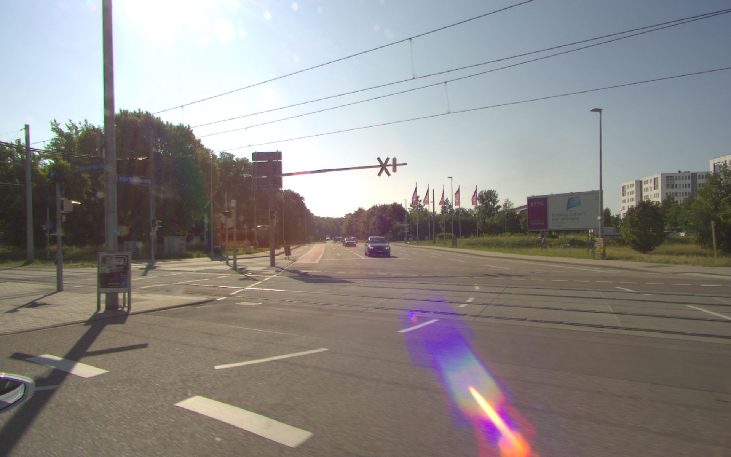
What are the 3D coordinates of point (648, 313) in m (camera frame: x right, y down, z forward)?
(5.99, 1.58, 7.93)

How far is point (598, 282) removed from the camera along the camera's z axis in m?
13.1

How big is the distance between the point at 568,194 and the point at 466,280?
3484 centimetres

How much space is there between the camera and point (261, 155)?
22439 millimetres

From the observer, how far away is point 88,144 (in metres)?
49.4

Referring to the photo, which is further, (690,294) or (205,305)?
(690,294)

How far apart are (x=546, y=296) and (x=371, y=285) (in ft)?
18.2

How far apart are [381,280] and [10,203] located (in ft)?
175

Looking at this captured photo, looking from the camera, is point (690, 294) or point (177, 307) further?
point (690, 294)

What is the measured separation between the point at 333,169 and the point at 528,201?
31891 mm

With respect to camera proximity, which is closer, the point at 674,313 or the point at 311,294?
the point at 674,313

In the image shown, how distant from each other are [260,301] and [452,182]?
41.1 meters

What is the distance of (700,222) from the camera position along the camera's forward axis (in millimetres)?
57726

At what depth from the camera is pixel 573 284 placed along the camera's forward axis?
1255 centimetres

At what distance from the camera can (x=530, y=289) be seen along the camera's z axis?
11623mm

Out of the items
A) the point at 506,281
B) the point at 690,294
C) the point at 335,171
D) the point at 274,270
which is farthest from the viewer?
the point at 335,171

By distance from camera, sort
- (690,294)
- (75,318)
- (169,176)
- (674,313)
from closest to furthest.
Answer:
(75,318)
(674,313)
(690,294)
(169,176)

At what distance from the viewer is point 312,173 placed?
22.2 m

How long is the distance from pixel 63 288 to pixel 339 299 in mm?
10434

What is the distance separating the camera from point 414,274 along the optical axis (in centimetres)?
1620

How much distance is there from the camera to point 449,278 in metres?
14.7

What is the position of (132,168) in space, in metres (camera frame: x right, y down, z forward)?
(-29.80, -8.26, 47.75)

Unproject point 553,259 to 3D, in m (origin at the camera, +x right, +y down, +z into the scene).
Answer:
(12.23, 1.54, 24.35)
